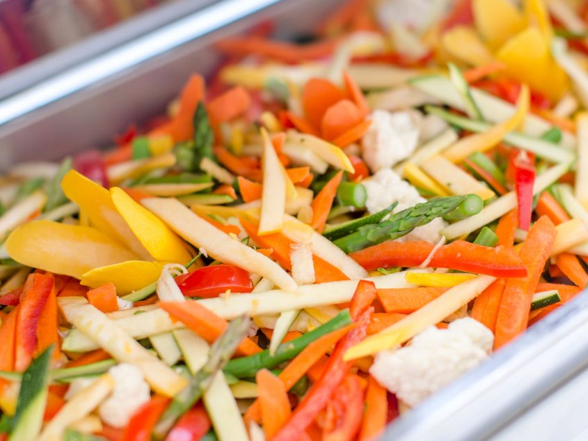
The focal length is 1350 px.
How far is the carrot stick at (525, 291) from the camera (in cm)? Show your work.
Edges: (544, 215), (501, 347)
True size ≈ 5.4 cm
Size in pixels = √((544 − 501)² + (347 − 215)²) = 139 px
Depth = focal length × true size / size in pixels = 1350 × 5.4 / 139 = 52.4 cm
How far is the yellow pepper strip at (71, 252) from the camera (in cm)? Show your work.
Edges: (11, 232), (136, 260)
True size ≈ 5.2 cm
Size in pixels = √((136 − 11)² + (260 − 232)²) = 128 px
Depth = focal length × true size / size in pixels = 1350 × 5.2 / 128 = 54.8 cm
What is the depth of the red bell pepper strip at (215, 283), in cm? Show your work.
Edges: (178, 285), (249, 275)
True size ≈ 2.8 cm
Size in pixels = √((249 − 178)² + (285 − 275)²) = 72 px
Depth = focal length × true size / size in pixels = 1350 × 2.8 / 72 = 52.5 cm
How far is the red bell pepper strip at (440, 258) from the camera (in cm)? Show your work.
Edges: (350, 255), (525, 265)
True size ≈ 6.9 cm
Size in pixels = √((525 − 350)² + (265 − 255)²) = 175 px
Depth = focal length × true size / size in pixels = 1350 × 6.9 / 175 = 53.2 cm
